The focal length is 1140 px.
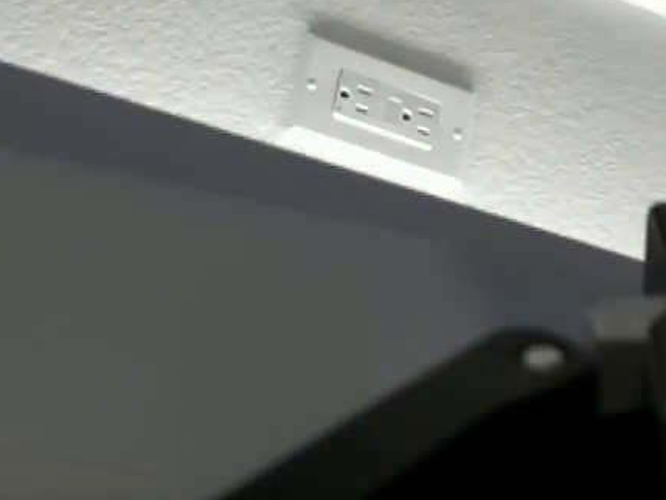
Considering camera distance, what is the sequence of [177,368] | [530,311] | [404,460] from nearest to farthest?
[404,460], [177,368], [530,311]

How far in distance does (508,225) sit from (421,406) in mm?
226

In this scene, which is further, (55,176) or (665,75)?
(665,75)

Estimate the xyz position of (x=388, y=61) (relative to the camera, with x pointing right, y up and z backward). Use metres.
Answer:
(0.035, 0.118, -0.707)

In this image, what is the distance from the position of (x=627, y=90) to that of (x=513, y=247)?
477 mm

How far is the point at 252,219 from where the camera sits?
0.986ft

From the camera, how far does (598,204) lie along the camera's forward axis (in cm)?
74.1

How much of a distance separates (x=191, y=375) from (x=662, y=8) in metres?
0.612

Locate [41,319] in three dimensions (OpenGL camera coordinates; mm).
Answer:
(-66, -15, -275)

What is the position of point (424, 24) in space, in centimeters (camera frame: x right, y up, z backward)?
(5.9, 14.5, -72.2)

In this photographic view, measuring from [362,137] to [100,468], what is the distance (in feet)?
1.439

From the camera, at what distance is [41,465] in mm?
268

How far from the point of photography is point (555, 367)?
0.386 feet

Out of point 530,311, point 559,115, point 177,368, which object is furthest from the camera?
point 559,115

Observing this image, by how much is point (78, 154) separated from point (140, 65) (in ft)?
1.219

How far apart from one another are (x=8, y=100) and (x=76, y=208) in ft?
0.105

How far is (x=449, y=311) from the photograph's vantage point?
1.028 feet

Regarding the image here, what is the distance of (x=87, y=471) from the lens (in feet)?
0.889

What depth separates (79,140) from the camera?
0.291m

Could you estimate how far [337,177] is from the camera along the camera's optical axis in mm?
314

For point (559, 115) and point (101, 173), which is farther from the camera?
point (559, 115)

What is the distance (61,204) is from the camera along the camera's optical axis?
0.283m
